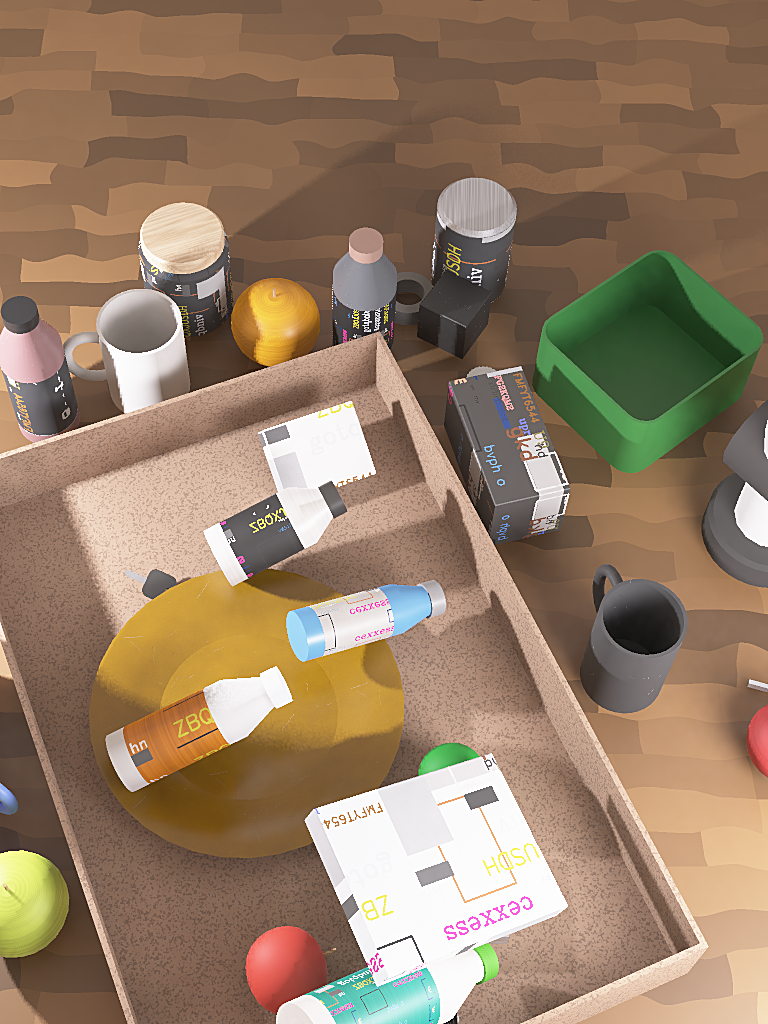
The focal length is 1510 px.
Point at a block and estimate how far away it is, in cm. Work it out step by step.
Pixel: (454, 314)
Opposite edges: (437, 346), (470, 281)
Span in pixels = sqrt((470 - 437)**2 + (346 - 281)**2) = 73 px
Real span ~ 6.8 cm
Distance from the camera = focal length * real span / span in pixels = 1510 * 6.8 / 73 = 140.7 cm
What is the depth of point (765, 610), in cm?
131.3
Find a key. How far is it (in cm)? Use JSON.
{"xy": [153, 582], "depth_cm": 129.0}
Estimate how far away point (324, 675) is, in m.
1.261
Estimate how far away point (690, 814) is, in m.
1.215
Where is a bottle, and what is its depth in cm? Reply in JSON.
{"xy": [396, 997], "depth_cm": 103.8}
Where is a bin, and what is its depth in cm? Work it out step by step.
Pixel: (645, 360)
Opposite edges: (562, 418), (726, 298)
Span in pixels = sqrt((726 - 562)**2 + (418 - 298)**2) = 203 px
Real span ~ 18.7 cm
Distance from the camera = focal length * real span / span in pixels = 1510 * 18.7 / 203 = 139.1 cm
